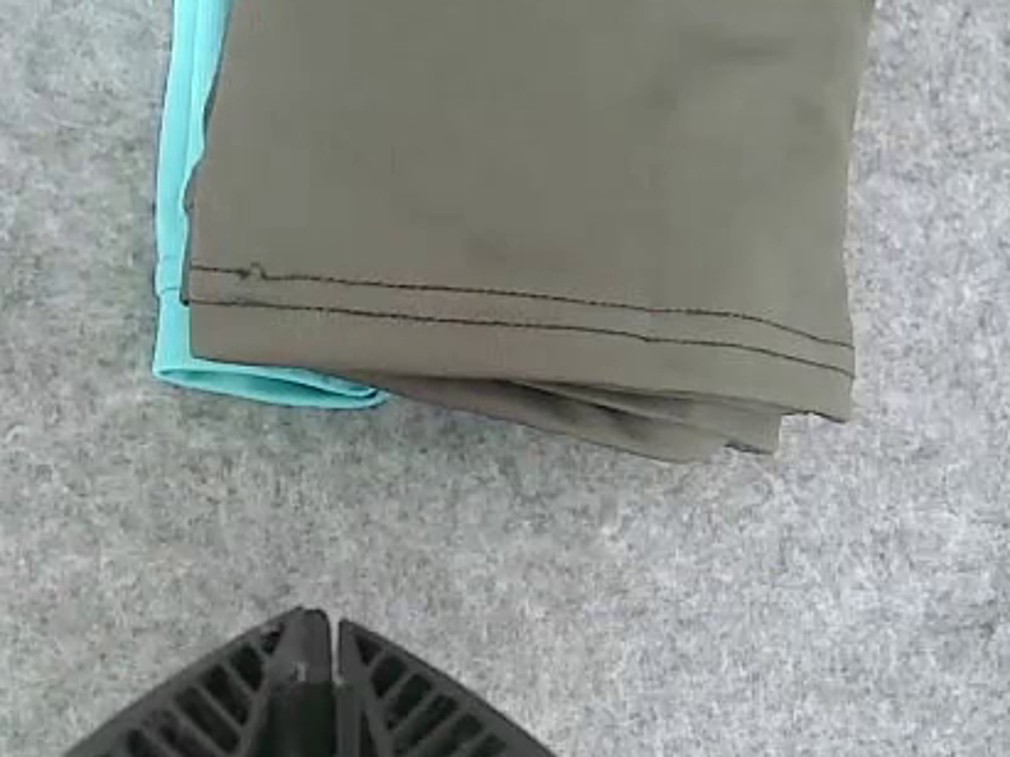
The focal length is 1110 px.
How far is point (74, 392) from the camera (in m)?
0.253
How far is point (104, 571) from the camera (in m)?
0.251
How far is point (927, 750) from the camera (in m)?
0.301
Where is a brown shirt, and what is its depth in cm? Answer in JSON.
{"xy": [536, 97], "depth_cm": 24.1}
